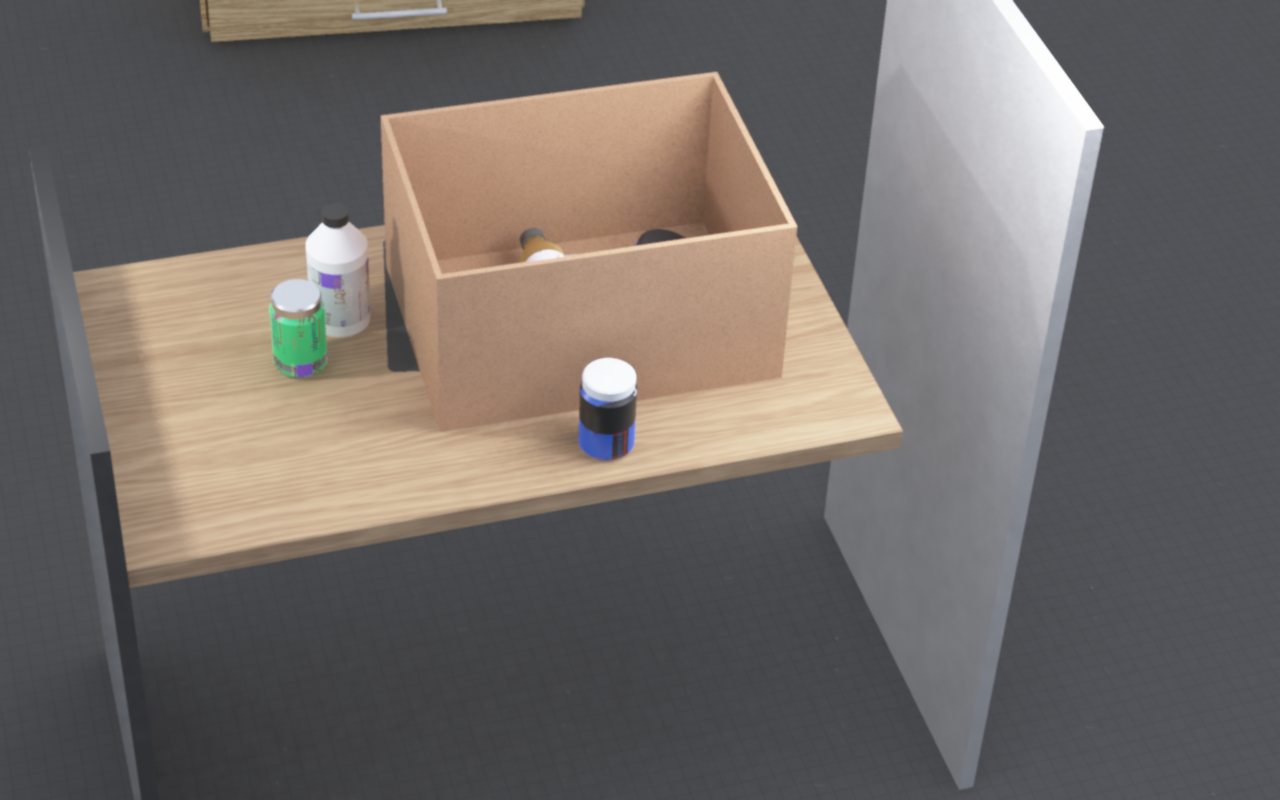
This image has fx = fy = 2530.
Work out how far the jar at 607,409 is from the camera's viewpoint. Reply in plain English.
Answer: I'd say 273 cm.
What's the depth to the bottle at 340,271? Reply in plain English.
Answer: Depth: 286 cm.
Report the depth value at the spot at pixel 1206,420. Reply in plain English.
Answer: 388 cm from the camera.
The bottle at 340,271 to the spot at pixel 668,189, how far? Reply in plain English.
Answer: Around 43 cm, point to point.
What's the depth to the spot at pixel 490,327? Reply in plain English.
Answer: The depth is 273 cm.
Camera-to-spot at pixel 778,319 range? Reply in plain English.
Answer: Looks like 284 cm.
